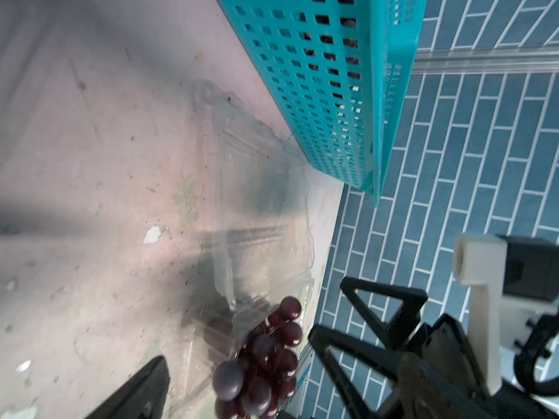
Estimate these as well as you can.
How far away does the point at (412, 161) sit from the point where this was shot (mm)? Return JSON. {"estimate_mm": 621}
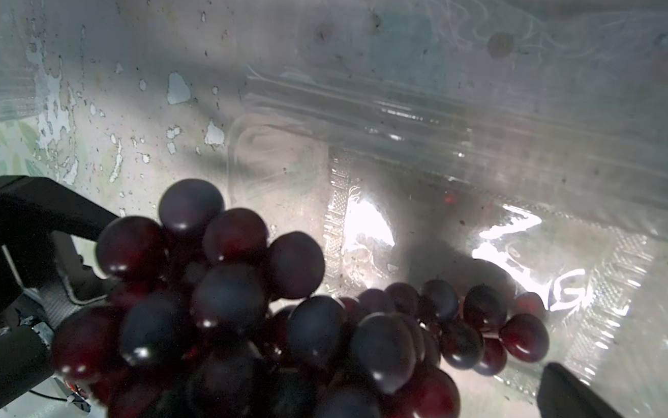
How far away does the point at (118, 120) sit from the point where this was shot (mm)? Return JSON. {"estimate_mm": 252}
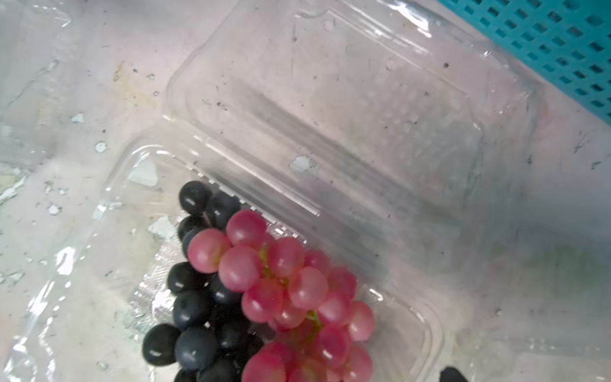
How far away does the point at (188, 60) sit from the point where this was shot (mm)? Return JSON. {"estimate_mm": 217}
